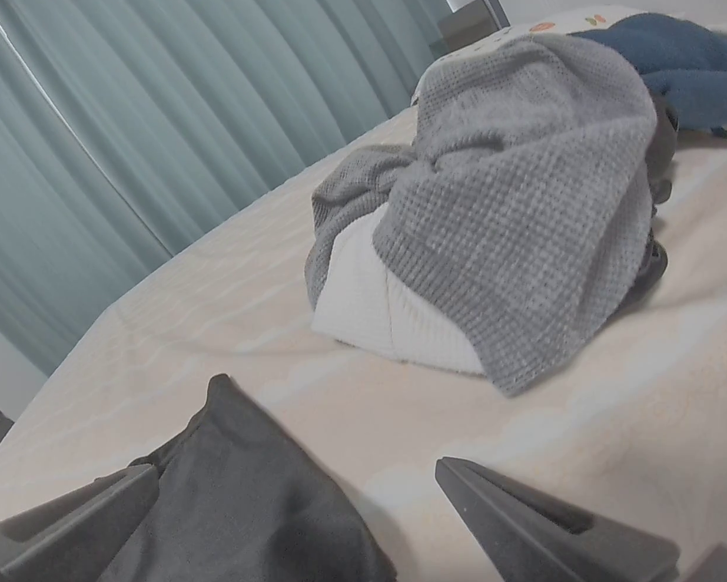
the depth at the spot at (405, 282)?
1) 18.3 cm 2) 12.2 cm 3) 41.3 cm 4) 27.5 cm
2
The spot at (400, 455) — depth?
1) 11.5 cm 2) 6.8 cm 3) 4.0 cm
1
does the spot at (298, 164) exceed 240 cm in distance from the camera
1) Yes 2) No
2
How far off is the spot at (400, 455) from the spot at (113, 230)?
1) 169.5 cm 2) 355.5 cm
1
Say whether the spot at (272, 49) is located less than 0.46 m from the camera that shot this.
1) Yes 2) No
2
